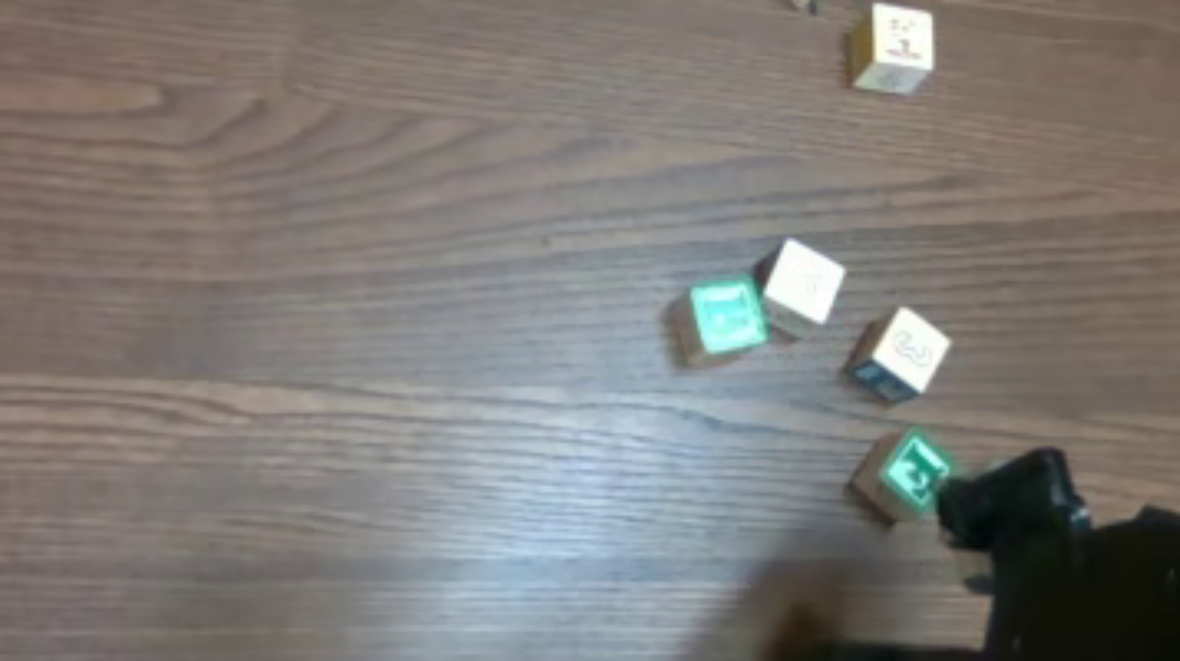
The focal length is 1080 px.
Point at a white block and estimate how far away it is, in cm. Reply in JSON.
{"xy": [798, 279], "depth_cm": 47.4}
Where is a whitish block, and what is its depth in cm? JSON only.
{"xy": [894, 34], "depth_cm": 50.7}
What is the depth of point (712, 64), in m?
0.511
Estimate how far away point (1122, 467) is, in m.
0.547
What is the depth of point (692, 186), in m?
0.500
